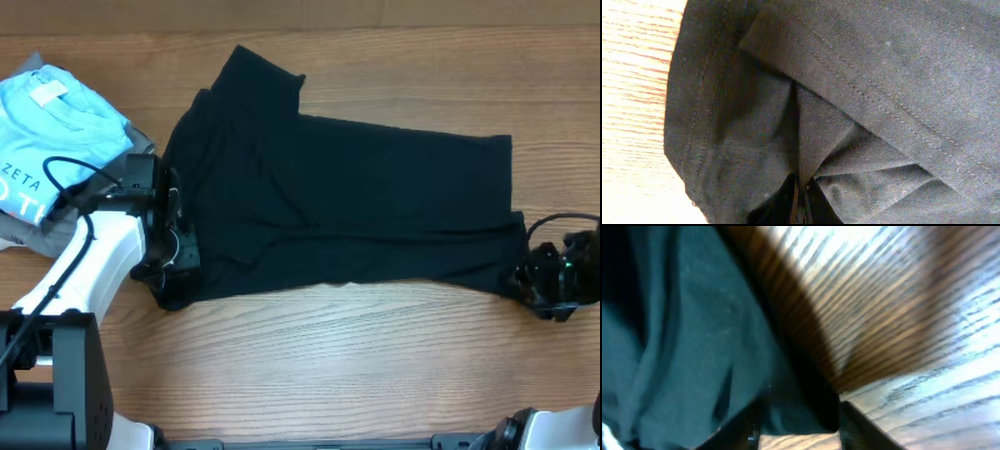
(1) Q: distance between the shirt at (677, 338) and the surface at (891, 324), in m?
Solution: Straight line: 0.12 meters.
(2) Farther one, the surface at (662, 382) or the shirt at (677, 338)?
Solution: I think the surface at (662, 382).
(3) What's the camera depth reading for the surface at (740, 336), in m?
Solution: I'd say 0.10 meters.
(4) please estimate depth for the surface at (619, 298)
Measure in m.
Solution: Approximately 0.12 meters.
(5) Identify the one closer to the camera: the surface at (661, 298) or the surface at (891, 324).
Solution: The surface at (891, 324) is closer.
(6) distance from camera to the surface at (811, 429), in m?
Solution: The camera is 0.11 meters from the surface at (811, 429).
